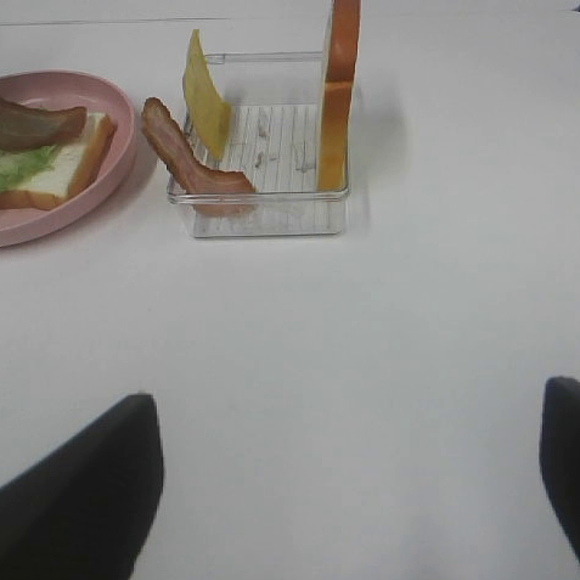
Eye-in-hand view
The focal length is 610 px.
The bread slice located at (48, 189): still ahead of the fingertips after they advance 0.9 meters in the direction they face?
no

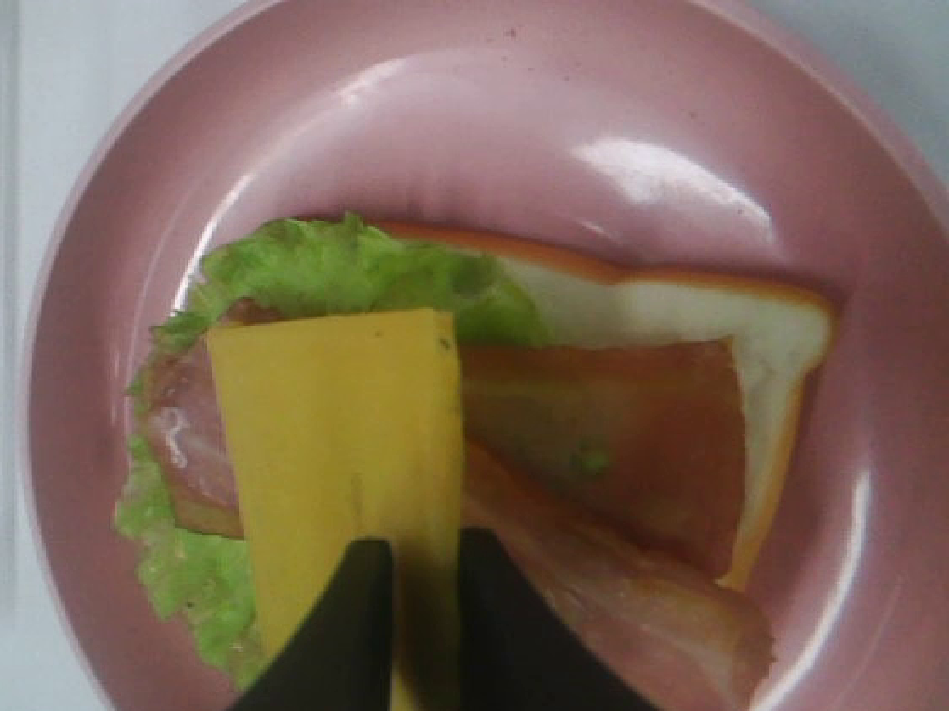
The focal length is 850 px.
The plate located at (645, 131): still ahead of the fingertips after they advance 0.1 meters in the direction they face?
no

